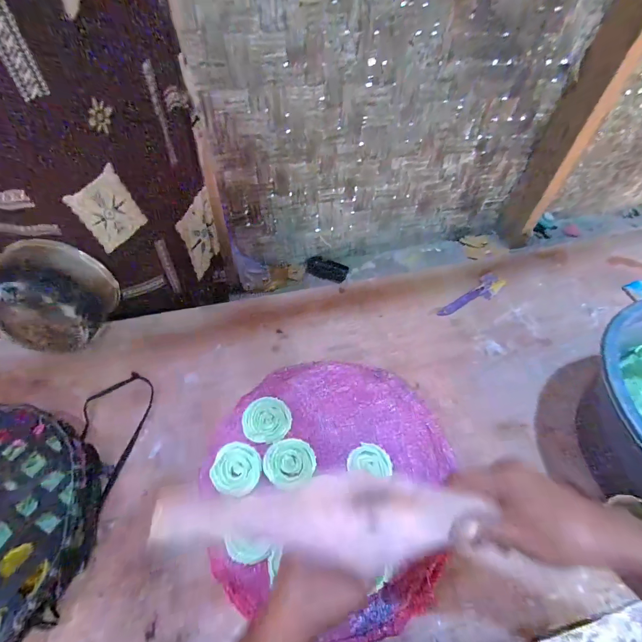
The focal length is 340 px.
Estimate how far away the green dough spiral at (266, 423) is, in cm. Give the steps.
Endpoints: (241, 420), (292, 420)
Actual size ≈ 8.4 cm
Size in pixels = 292 - 241 = 51 px
Distance = focal length × actual size / size in pixels = 340 × 8.4 / 51 = 56.0 cm
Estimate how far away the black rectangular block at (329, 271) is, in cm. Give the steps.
Endpoints: (305, 261), (347, 277)
Actual size ≈ 12.4 cm
Size in pixels = √((347 - 305)² + (277 - 261)²) = 45 px
Distance = focal length × actual size / size in pixels = 340 × 12.4 / 45 = 93.7 cm
